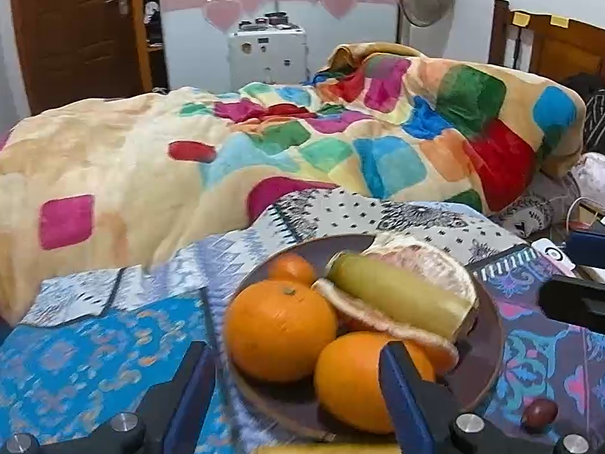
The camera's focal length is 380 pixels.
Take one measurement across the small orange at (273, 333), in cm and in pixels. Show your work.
Physical span ≈ 6.2 cm
Edge pixels: (248, 374), (304, 286)
Span in pixels = √((304 - 248)² + (374 - 286)²) = 104 px
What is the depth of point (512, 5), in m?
1.187
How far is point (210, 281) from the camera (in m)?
0.415
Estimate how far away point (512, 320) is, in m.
0.265
